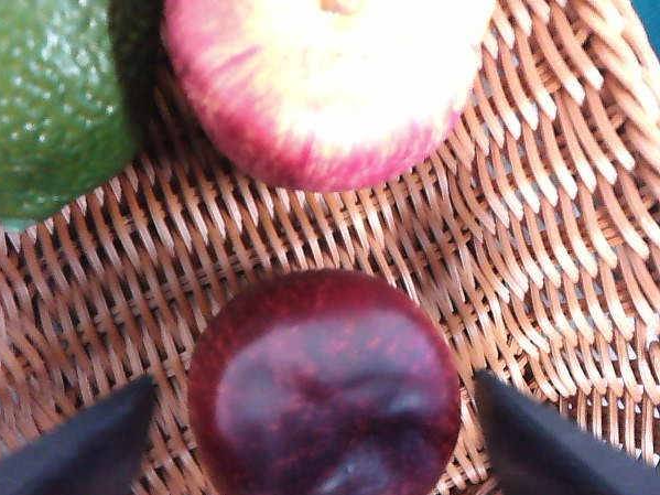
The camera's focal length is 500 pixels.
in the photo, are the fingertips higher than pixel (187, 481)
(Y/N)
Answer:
Y.
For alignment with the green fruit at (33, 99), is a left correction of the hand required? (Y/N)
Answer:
Y.
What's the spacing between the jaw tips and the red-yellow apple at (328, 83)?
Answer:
7.0 cm.
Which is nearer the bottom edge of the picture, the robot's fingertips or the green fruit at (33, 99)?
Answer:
The robot's fingertips.
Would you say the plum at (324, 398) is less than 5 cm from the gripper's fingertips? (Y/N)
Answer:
Y.
